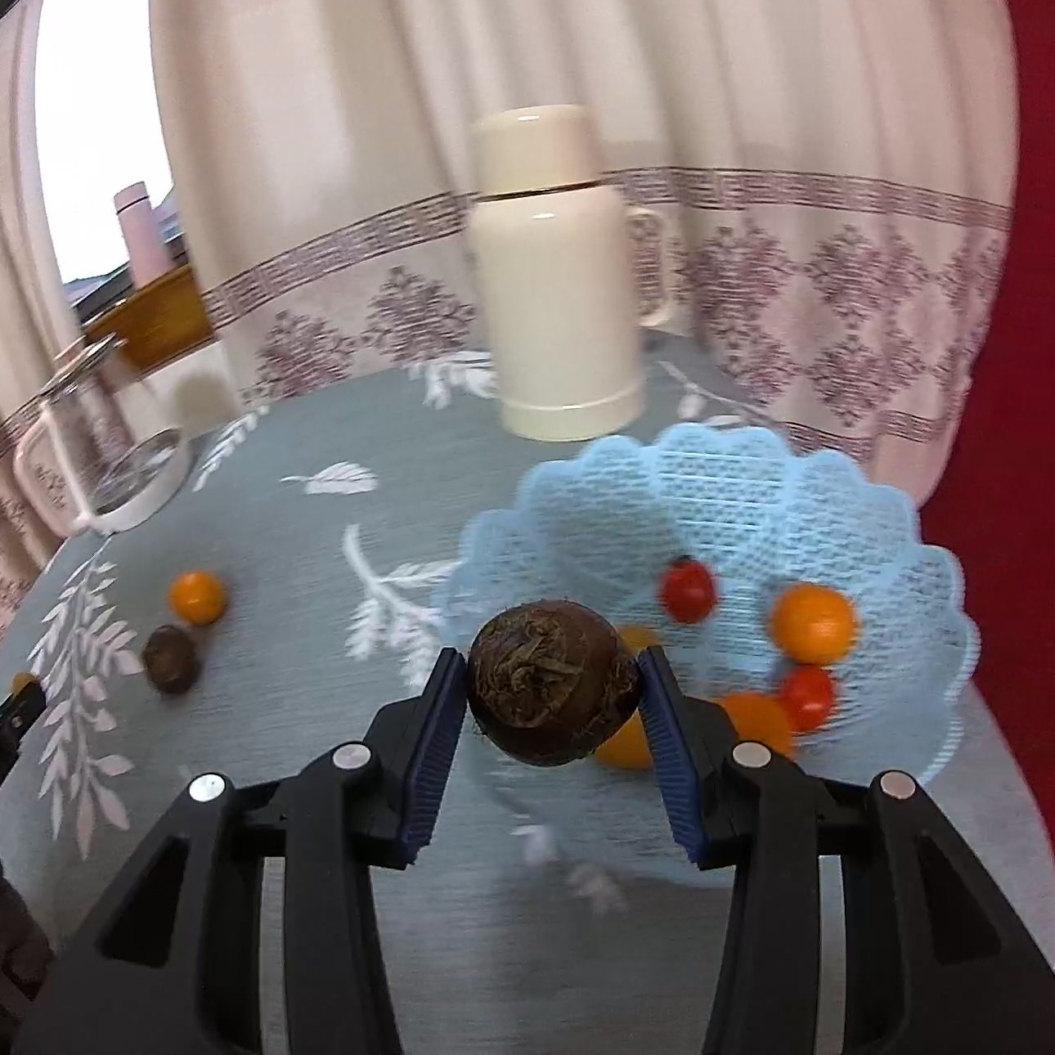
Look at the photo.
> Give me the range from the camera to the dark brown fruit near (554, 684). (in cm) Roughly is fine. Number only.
10
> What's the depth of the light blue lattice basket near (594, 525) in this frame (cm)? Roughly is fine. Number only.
26
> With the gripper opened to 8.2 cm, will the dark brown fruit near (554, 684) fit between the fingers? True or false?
True
